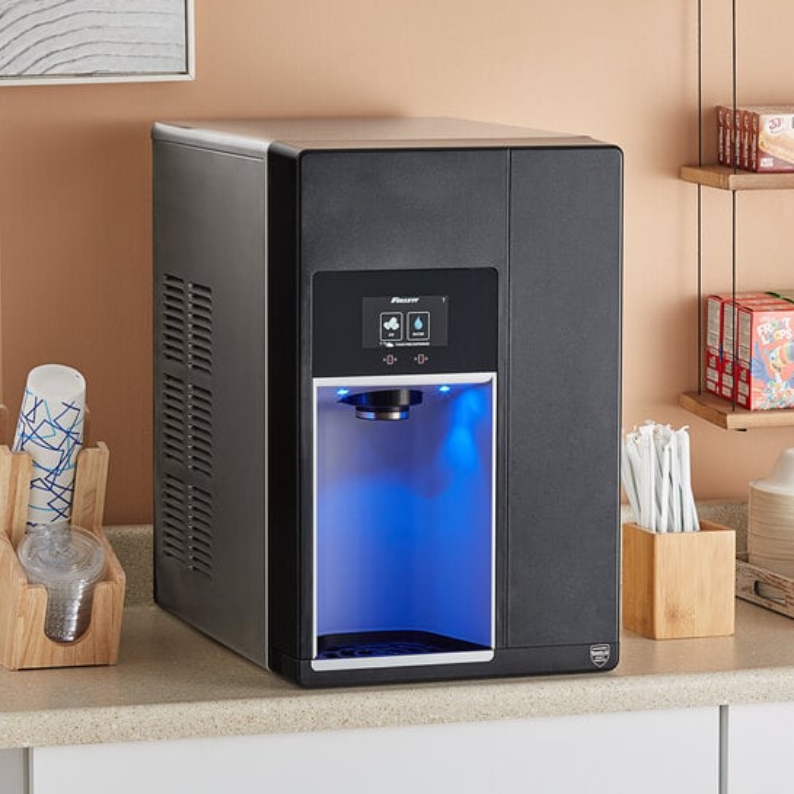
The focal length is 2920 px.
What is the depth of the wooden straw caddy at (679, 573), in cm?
328.4
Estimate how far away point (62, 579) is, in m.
3.101
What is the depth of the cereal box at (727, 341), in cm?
370.1
